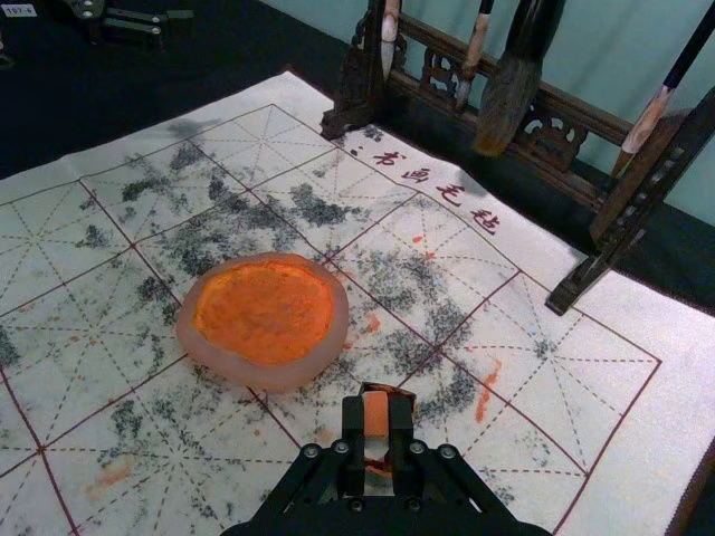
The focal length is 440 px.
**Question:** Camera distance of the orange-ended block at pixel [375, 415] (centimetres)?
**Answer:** 15.3

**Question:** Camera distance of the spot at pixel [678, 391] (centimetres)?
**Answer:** 25.5

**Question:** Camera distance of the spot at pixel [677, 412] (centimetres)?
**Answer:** 24.8

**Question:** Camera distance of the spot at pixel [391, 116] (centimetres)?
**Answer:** 43.7

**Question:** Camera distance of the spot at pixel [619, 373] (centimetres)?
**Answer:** 26.4

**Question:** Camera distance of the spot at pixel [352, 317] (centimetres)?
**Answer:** 28.6

